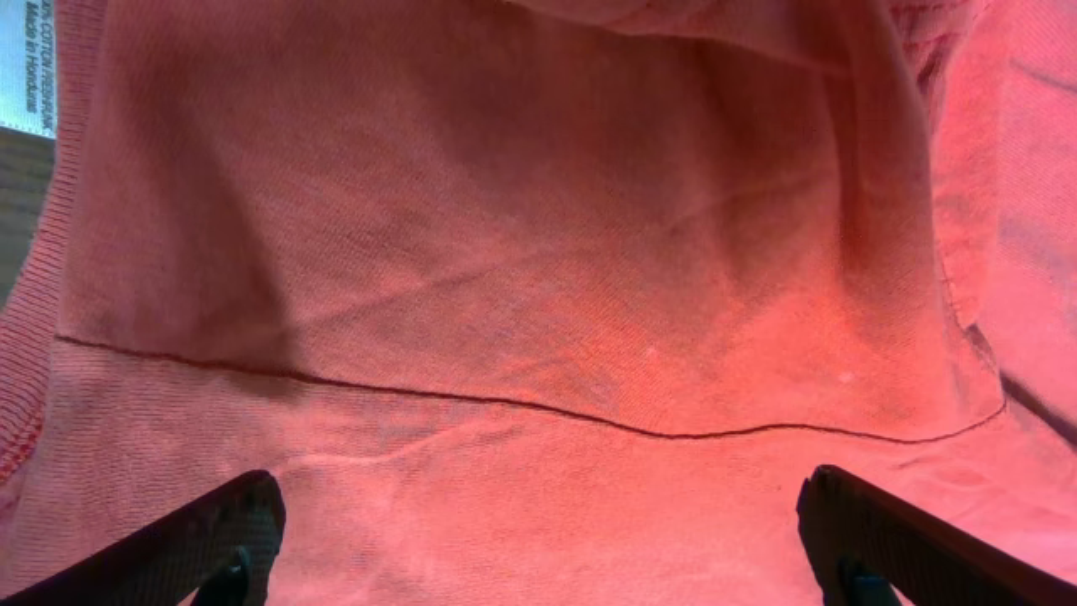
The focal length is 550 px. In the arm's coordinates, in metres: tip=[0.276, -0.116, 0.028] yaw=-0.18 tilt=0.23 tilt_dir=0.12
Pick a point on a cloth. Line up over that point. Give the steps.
Cloth: pixel (532, 266)
Spot straight below the gripper: (501, 384)
Offset right in the picture ≈ 0.007 m
Offset up in the picture ≈ 0.030 m
Picture right, in the arm's axes = (cos(yaw), sin(yaw)) = (cos(-0.18), sin(-0.18)) = (0.984, -0.179)
Picture up, in the arm's axes = (-sin(yaw), cos(yaw)) = (0.179, 0.984)
Move = offset right × picture right + offset up × picture up = 0.007 × (0.984, -0.179) + 0.030 × (0.179, 0.984) = (0.012, 0.028) m
Target = tip + move = (0.276, -0.116) + (0.012, 0.028) = (0.288, -0.088) m
Length of the move = √(0.012² + 0.028²) = 0.030 m
Already lined up (within 0.02 m)? 0.030 ≥ 0.02, so no
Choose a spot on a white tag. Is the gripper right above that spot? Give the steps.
White tag: pixel (36, 36)
Spot straight below the gripper: (501, 384)
Offset right in the picture ≈ -0.076 m
Offset up in the picture ≈ 0.074 m
Picture right, in the arm's axes = (cos(yaw), sin(yaw)) = (cos(-0.18), sin(-0.18)) = (0.984, -0.179)
Picture up, in the arm's axes = (-sin(yaw), cos(yaw)) = (0.179, 0.984)
Move = offset right × picture right + offset up × picture up = -0.076 × (0.984, -0.179) + 0.074 × (0.179, 0.984) = (-0.062, 0.086) m
Target = tip + move = (0.276, -0.116) + (-0.062, 0.086) = (0.214, -0.030) m
Length of the move = √((-0.062)² + 0.086²) = 0.106 m
Lined up (within 0.02 m)? 0.106 ≥ 0.02, so no
